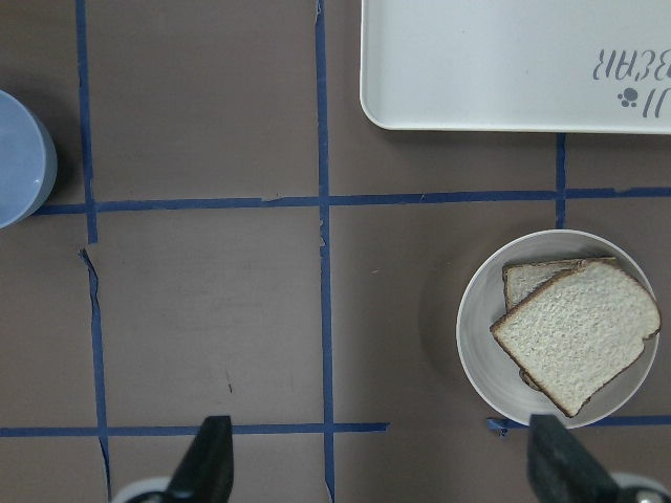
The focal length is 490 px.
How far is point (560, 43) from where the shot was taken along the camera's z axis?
18.92 inches

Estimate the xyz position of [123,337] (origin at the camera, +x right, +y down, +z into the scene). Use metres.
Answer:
(-0.225, 0.089, 0.509)

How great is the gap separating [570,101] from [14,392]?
65.0cm

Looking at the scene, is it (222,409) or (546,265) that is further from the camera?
(222,409)

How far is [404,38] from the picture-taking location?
482 mm

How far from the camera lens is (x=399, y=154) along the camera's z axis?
1.615ft

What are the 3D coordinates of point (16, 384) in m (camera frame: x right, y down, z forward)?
(-0.342, 0.139, 0.514)

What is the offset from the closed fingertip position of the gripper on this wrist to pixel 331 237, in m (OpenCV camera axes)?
(-0.019, -0.074, 0.339)

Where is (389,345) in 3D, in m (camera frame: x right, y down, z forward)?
(0.053, 0.096, 0.505)

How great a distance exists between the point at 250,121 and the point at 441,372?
12.80 inches

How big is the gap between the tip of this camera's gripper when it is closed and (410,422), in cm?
37.6

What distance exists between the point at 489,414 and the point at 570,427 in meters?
0.078

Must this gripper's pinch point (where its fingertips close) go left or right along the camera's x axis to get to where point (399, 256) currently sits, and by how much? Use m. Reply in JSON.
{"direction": "right", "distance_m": 0.051}

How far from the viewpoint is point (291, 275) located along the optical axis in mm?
502

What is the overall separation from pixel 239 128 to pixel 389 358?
0.282 m

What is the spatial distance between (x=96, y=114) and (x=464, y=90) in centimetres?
37.2

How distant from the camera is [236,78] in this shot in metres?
0.489

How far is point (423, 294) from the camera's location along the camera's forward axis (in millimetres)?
501

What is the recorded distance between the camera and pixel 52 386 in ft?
1.685

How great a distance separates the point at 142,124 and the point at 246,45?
0.133 meters

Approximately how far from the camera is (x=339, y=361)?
507 mm

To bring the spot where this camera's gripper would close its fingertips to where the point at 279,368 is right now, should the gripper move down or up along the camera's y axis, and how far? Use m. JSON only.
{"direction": "down", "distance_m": 0.063}

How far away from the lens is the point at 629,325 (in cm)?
45.0
